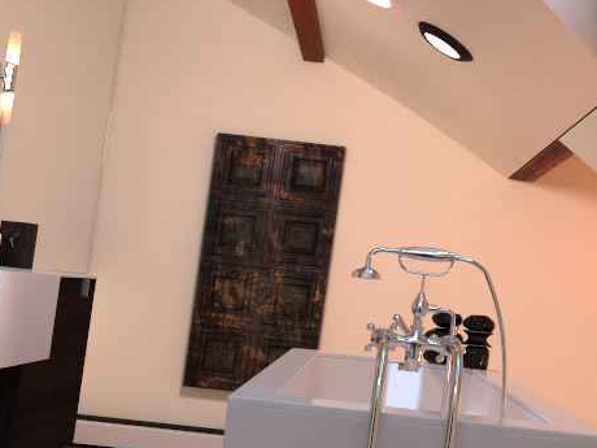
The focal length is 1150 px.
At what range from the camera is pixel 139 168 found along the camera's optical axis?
591 centimetres

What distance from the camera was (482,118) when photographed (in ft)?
16.1

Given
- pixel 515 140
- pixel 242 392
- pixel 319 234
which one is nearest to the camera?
pixel 242 392

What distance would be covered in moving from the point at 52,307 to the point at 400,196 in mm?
2568

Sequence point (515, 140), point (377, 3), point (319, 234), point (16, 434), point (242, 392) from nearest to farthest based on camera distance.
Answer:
point (242, 392) → point (16, 434) → point (377, 3) → point (515, 140) → point (319, 234)

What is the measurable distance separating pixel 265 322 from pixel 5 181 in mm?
1740

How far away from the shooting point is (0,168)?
436 centimetres

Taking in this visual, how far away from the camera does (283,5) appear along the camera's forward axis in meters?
5.30

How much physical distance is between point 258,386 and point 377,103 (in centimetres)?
341

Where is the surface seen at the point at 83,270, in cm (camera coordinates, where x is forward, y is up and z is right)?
(579, -23, -106)

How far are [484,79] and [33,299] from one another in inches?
72.7

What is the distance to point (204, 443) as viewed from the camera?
219 inches

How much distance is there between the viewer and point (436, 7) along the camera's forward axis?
12.4 ft

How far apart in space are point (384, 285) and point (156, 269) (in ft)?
3.79

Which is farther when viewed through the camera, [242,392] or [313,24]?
[313,24]

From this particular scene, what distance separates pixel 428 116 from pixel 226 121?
1030mm

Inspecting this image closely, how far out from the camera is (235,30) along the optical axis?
19.5 ft

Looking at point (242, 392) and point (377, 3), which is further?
point (377, 3)

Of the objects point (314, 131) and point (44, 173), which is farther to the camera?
point (314, 131)

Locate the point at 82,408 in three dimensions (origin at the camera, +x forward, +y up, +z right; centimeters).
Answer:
(585, -93, -108)

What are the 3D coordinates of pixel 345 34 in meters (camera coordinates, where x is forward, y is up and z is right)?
(5.09, 0.83, 0.21)

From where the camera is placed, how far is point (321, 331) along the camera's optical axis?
19.0 ft

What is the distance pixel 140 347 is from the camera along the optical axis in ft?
19.2
